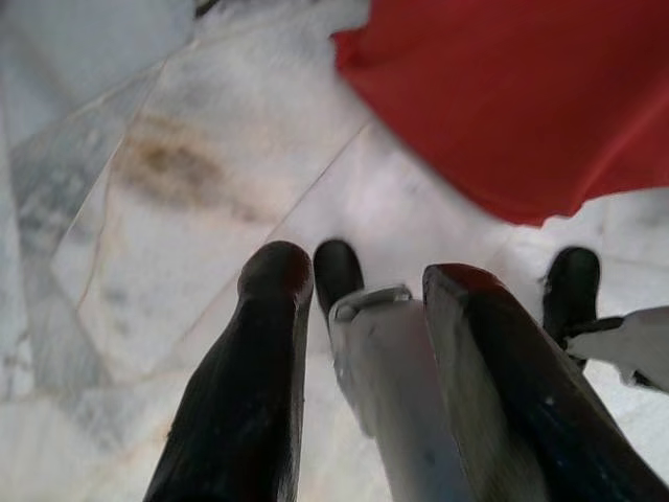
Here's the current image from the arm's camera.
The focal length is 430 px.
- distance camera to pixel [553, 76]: 13 in.
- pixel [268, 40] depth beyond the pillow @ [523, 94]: 9 in.
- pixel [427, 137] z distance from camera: 21 in.
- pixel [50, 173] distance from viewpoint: 24 in.
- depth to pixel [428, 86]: 17 in.
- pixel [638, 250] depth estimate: 24 in.
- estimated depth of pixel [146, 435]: 25 in.
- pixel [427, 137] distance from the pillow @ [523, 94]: 7 in.
